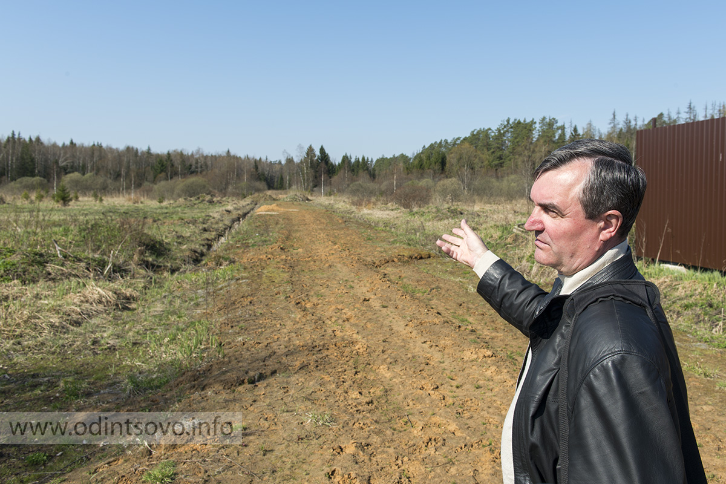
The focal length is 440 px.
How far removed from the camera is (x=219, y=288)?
8469 millimetres

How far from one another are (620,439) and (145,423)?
3922 millimetres

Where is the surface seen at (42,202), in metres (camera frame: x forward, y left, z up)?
(33.81, 24.63, 3.00)

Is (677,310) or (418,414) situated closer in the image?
(418,414)

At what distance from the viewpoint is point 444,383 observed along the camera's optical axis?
448 centimetres

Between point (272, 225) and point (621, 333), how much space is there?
19955 millimetres

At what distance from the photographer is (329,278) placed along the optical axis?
900 centimetres

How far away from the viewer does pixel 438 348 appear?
5.33 meters

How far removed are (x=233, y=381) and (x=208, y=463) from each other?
4.22 ft

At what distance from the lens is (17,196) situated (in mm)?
38844

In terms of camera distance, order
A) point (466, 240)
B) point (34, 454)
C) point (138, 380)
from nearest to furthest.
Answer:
1. point (466, 240)
2. point (34, 454)
3. point (138, 380)

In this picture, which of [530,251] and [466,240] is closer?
[466,240]

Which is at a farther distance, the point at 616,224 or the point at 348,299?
the point at 348,299

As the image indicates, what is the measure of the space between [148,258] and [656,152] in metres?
11.8

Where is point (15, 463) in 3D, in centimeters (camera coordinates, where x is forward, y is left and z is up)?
(335, 265, -169)

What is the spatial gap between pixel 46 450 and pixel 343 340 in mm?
3151

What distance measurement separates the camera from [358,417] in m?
3.83

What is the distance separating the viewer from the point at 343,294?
305 inches

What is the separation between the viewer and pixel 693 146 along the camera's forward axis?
28.1 ft

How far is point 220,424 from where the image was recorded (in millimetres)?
3754

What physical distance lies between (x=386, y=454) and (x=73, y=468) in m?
2.31

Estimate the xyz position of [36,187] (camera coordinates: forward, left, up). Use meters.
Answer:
(48.03, 35.65, 5.98)

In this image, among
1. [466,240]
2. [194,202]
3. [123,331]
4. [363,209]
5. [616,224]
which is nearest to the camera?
[616,224]
